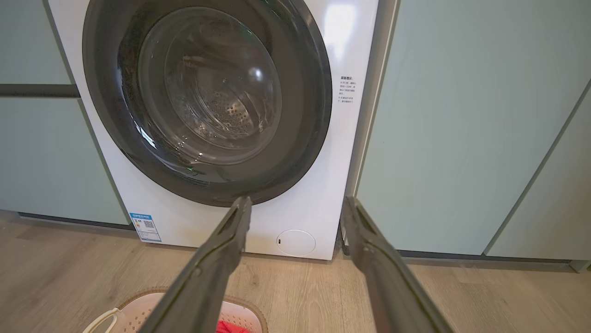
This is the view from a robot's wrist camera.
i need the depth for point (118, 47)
419 millimeters
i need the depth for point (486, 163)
520 millimeters
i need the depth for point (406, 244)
650 millimeters
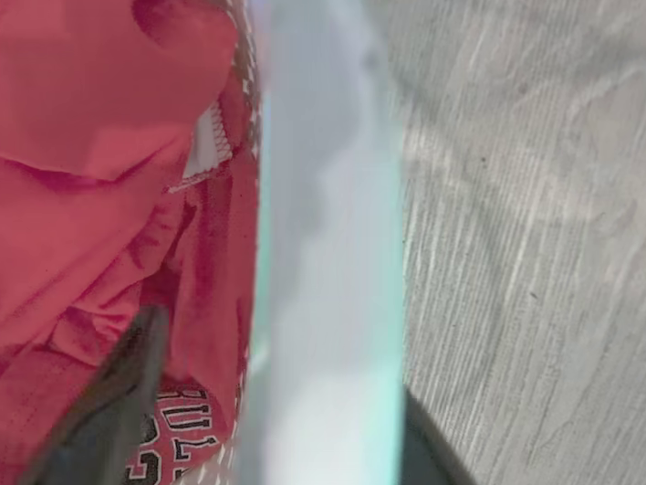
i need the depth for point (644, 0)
192 millimeters
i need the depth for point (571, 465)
230 millimeters
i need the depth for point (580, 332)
218 millimeters
